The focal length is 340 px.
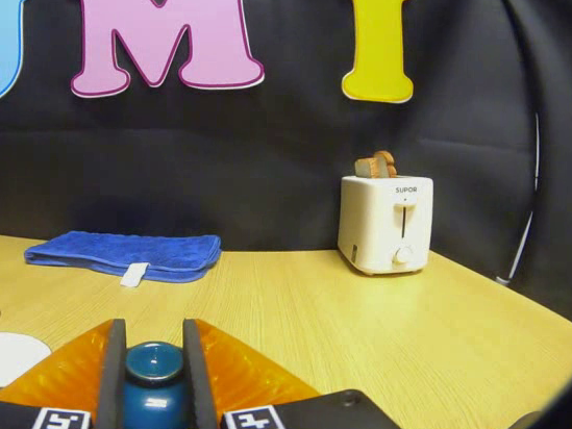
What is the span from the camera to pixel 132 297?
16.19 inches

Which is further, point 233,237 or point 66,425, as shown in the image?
point 233,237

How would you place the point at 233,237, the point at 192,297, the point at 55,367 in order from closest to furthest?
the point at 55,367
the point at 192,297
the point at 233,237

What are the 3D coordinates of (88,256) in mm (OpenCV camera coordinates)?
(-341, 94, 510)

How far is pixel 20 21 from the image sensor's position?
413mm

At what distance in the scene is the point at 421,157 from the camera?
0.627 m

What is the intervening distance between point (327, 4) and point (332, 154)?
31.8 centimetres

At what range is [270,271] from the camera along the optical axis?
55.8 centimetres

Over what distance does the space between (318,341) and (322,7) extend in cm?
58.8

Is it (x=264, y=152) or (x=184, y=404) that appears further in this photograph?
(x=264, y=152)

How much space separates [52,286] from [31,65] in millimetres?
512

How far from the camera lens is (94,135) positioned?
546 millimetres

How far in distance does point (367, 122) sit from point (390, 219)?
0.235m

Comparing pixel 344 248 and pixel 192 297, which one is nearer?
pixel 192 297

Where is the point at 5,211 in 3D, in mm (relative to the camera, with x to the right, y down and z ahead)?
(-634, 11, 570)

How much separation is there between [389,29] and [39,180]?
80.0 cm

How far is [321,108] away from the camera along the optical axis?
0.582 meters

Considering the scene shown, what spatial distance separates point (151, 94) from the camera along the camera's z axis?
0.535 meters

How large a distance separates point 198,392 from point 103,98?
2.027 ft

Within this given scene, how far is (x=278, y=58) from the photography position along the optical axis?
21.20 inches

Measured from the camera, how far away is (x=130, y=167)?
0.581m

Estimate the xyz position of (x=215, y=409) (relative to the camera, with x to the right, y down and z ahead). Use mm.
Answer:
(-13, 64, 81)

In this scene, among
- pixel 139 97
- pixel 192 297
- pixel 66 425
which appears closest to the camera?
pixel 66 425
